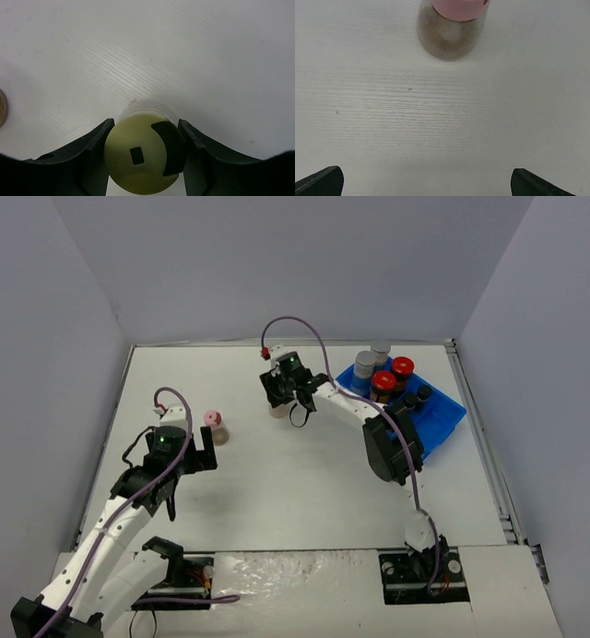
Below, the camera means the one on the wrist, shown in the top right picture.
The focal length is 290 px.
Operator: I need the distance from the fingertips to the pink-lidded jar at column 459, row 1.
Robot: 11.7 cm
